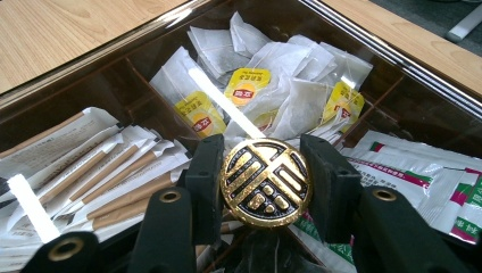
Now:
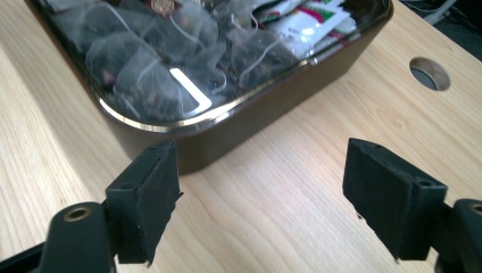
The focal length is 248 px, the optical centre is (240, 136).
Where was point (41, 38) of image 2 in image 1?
out of view
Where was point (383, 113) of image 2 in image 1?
out of view
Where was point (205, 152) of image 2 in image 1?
out of view
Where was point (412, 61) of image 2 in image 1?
out of view
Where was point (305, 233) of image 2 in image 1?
out of view
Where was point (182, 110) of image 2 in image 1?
out of view
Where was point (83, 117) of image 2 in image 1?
out of view
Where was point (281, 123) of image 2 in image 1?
out of view
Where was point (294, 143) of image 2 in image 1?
out of view
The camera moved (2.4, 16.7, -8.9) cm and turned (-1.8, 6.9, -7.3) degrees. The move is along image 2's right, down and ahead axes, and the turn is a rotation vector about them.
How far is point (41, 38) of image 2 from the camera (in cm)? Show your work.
In image 1: out of view, so can't triangulate
Estimated depth ≈ 21.0 cm
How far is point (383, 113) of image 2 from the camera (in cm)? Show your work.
In image 1: out of view, so can't triangulate
Estimated depth ≈ 24.0 cm
